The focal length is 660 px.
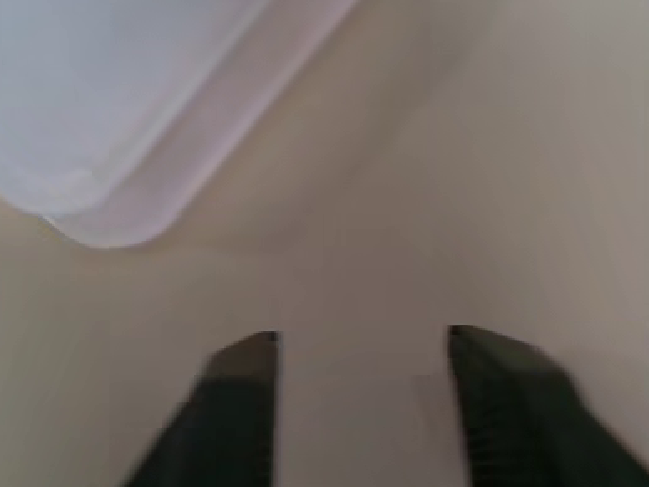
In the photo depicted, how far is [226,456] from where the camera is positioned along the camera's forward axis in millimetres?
66

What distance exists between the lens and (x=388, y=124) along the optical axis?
0.128m

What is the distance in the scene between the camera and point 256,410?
0.072 metres

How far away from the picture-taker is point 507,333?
0.097 meters

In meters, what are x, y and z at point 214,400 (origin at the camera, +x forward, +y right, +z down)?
(0.073, -0.012, 0.018)

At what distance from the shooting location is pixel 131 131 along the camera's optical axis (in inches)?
4.43

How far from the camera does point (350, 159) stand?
0.418ft

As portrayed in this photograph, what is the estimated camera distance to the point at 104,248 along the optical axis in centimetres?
13.1

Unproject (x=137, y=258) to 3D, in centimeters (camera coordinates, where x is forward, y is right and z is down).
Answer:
(13.1, -3.7, 0.3)

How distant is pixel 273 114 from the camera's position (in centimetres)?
13.5

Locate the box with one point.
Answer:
(74, 27)
